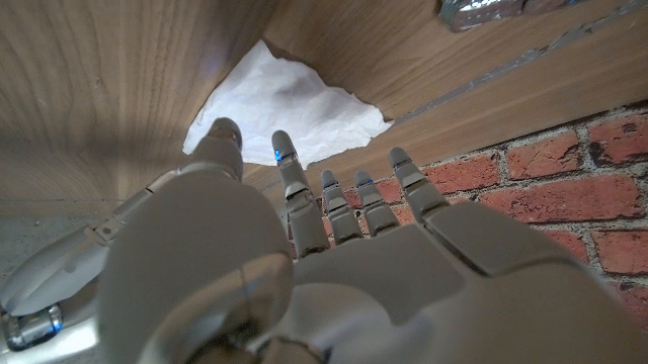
- What is the true 3D distance from the surface at 352,106 to the surface at 64,37 in centimetres? Write numbers in words.
- Nineteen centimetres.
- Checking: how far is the surface at 131,148 from the surface at 314,24 in centimetres? Write numbers in words.
- Twenty-five centimetres.
- Looking at this photo, is the surface at 352,106 or the surface at 131,148 farther from where the picture was taken?
- The surface at 131,148.
- I'm trying to tell which is farther from the camera, the surface at 417,23 or the surface at 203,86.
- The surface at 203,86.
- Would you say the surface at 64,37 or the surface at 583,113 is farther from the camera?
- The surface at 583,113.
- The surface at 314,24 is how far from the camera in centimetres? Write numbers in words.
- Thirteen centimetres.
- Can you measure the surface at 203,86 to the surface at 583,113 in centimetres? Write numbers in words.
- Forty-nine centimetres.
